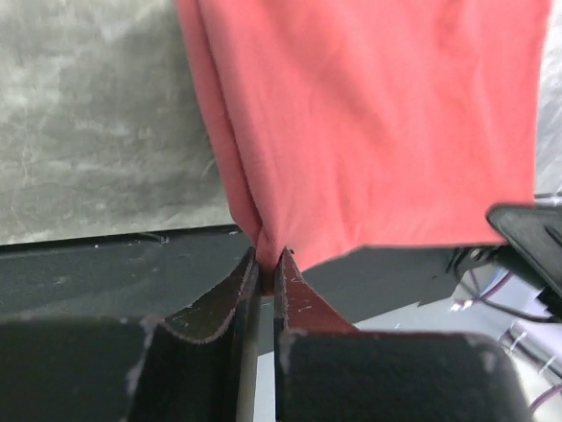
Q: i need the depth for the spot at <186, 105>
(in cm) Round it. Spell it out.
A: seventeen centimetres
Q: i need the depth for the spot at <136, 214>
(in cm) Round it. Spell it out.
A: nineteen centimetres
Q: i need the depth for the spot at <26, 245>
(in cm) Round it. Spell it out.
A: seventeen centimetres
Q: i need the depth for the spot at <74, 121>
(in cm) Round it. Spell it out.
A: fifteen centimetres
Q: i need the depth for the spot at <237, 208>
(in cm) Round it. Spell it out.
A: sixteen centimetres
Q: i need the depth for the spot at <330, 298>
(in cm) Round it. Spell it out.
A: thirty-one centimetres
